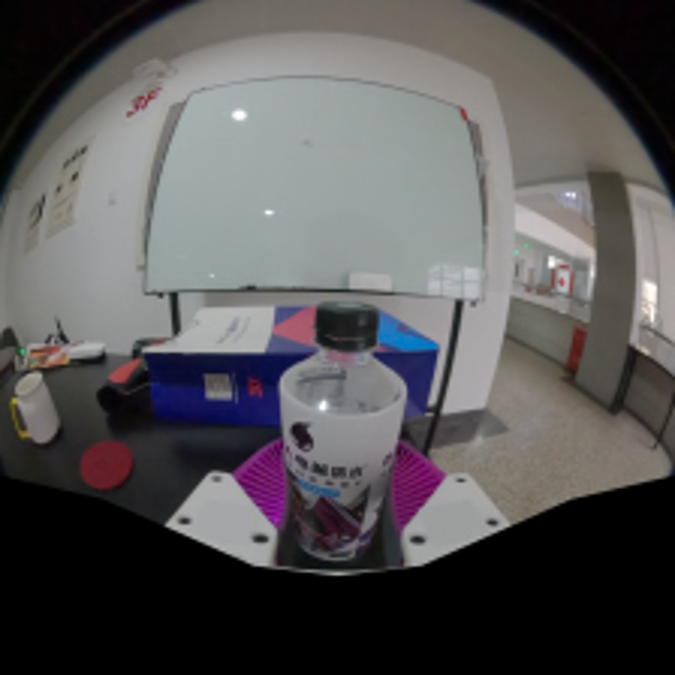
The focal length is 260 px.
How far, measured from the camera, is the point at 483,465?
3.957ft

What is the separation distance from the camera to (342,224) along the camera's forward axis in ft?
2.527

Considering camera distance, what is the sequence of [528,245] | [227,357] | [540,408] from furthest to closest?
1. [528,245]
2. [540,408]
3. [227,357]

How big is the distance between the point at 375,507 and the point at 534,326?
468.0 cm

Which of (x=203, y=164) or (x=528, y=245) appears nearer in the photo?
(x=203, y=164)

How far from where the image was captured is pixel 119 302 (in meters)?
1.098

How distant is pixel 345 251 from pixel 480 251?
20.67 inches

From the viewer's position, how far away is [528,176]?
2.615 meters

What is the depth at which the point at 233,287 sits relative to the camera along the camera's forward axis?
30.06 inches

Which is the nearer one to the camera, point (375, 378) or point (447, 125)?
point (375, 378)

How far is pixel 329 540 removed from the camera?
123 mm

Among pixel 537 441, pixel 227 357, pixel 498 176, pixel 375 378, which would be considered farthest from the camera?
pixel 537 441

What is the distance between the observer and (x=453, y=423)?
1641 millimetres

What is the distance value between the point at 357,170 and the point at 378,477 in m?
0.880

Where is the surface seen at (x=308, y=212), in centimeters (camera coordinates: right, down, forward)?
(-9.0, -38.4, 75.0)

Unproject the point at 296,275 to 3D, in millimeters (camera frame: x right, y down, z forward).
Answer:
(-125, -185, 781)

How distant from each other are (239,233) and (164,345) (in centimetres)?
52.6

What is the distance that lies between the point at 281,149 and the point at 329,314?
34.14 inches

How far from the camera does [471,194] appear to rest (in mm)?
810

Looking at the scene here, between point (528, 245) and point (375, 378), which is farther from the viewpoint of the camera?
point (528, 245)

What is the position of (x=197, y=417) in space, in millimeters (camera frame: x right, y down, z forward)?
(-195, 112, 317)

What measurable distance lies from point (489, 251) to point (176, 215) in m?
1.539

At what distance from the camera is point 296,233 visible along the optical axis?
2.486ft
